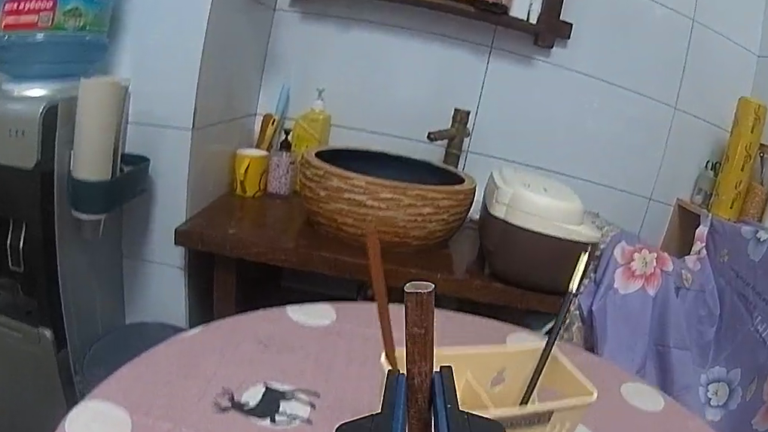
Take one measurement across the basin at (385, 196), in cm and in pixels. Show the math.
True span ~ 36.1 cm
Opposite edges: (295, 185), (467, 214)
Span in the image = sqrt((467 - 295)**2 + (214 - 185)**2) = 174 px
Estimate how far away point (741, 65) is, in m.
1.131
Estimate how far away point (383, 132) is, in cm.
121.2
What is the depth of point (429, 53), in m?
1.137
